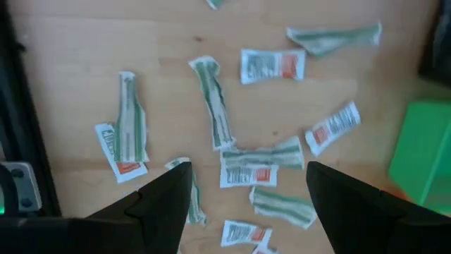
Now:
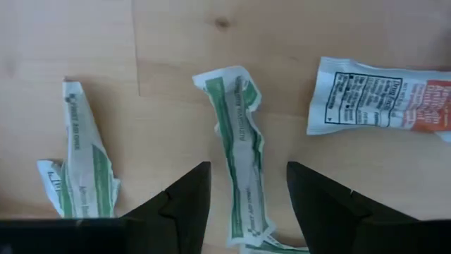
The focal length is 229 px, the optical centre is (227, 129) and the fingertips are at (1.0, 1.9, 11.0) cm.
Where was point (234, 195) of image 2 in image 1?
[213, 119]
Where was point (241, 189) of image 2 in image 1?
[216, 116]
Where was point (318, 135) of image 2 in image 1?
[246, 84]
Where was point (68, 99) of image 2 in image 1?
[125, 80]
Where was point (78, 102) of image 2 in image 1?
[130, 82]
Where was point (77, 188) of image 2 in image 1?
[125, 133]
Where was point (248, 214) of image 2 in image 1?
[222, 130]
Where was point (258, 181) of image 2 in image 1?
[223, 112]
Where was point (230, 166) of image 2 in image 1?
[209, 105]
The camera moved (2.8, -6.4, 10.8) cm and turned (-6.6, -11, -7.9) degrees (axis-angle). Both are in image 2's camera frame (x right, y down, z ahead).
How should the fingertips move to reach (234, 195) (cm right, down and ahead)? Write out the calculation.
In image 1: (213, 119)
Lens distortion: small
Corrected for the turn = (213, 119) rotated by (6.6, 11, 7.9) degrees = (261, 93)
Disparity in y = 93 - 195 = -102 px
Pixels from centre = 93 - 129 = -36 px
Depth = (focal length * move down - pixels from centre * move ahead) / disparity = (229 * (-6.4) - (-36) * 10.8) / (-102) = (-1465.6 - (-388.8)) / (-102) = -1076.8 / (-102) = 10.6 cm
Right of the camera = (x - centre x) * depth / focal length = (234 - 227) * 10.6 / 229 = 0.3 cm
Down from the camera = (y - centre y) * depth / focal length = (195 - 129) * 10.6 / 229 = 3.1 cm
From the fingertips = (right, down, depth) - fingertips = (0.3, 3.1, 10.6) - (1.0, 1.9, 11.0) = (-0.7, 1.2, -0.4) cm
Between the fingers? yes
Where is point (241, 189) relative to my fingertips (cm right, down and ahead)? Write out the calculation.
In image 1: (216, 116)
Lens distortion: small
Corrected for the turn = (216, 116) rotated by (6.6, 11, 7.9) degrees = (264, 91)
Disparity in y = 91 - 189 = -98 px
Pixels from centre = 91 - 129 = -38 px
Depth = (focal length * move down - pixels from centre * move ahead) / disparity = (229 * (-6.4) - (-38) * 10.8) / (-98) = (-1465.6 - (-410.4)) / (-98) = -1055.2 / (-98) = 10.8 cm
Right of the camera = (x - centre x) * depth / focal length = (241 - 227) * 10.8 / 229 = 0.7 cm
Down from the camera = (y - centre y) * depth / focal length = (189 - 129) * 10.8 / 229 = 2.8 cm
From the fingertips = (right, down, depth) - fingertips = (0.7, 2.8, 10.8) - (1.0, 1.9, 11.0) = (-0.3, 0.9, -0.2) cm
Between the fingers? yes
